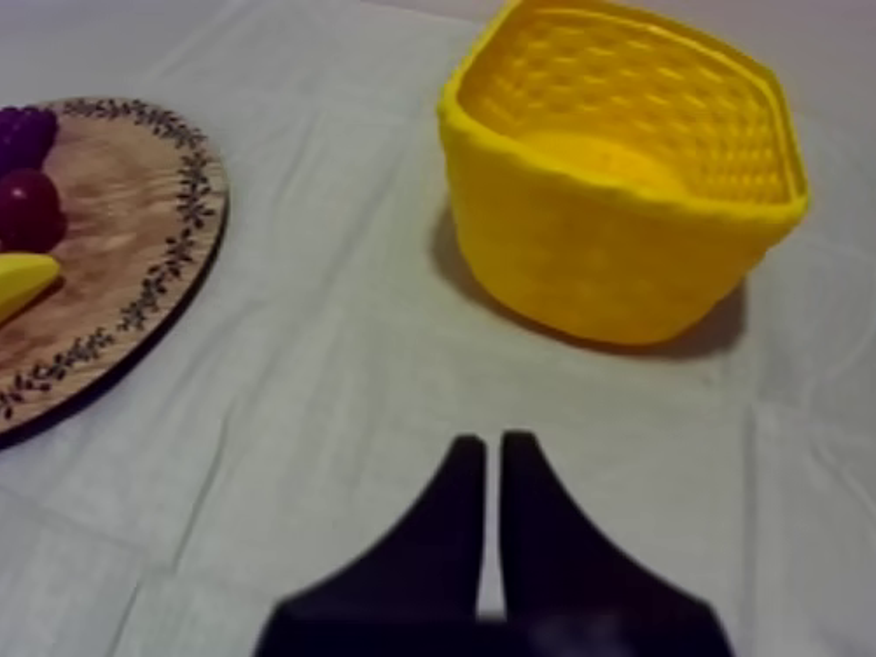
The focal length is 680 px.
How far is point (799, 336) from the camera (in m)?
0.385
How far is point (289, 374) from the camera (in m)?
0.307
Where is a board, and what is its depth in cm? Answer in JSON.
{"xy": [135, 166], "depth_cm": 37.9}
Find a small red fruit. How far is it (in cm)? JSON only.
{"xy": [25, 217], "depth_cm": 30.3}
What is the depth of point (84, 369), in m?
0.271
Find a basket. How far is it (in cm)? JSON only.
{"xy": [588, 210], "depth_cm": 27.5}
